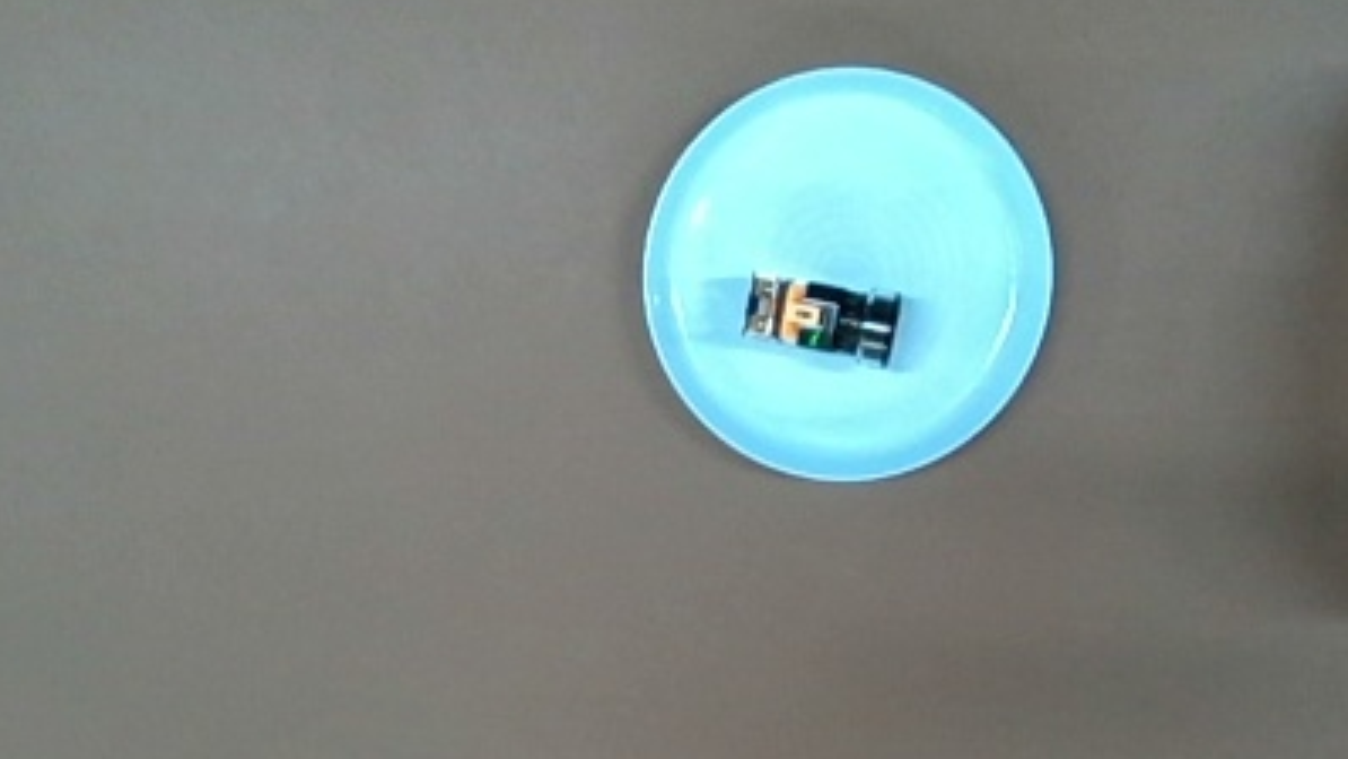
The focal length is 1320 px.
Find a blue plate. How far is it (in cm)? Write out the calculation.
Position in the image: (848, 174)
Edge pixels: (848, 69), (848, 479)
Span in pixels = 479 − 69 = 410 px
Actual span ≈ 18.6 cm
Distance from the camera = focal length × actual span / span in pixels = 1320 × 18.6 / 410 = 59.9 cm
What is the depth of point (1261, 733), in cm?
65.1
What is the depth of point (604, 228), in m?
0.615
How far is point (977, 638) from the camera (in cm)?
64.5
